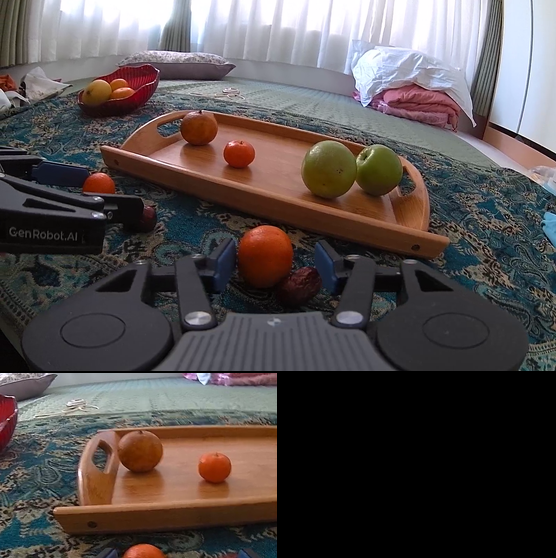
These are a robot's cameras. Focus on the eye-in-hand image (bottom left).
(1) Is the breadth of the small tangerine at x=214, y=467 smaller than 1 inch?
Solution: no
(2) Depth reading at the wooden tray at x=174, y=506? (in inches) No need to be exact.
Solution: Roughly 9 inches from the viewpoint.
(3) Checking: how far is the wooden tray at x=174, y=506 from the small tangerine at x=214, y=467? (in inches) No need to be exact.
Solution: Just about 3 inches.
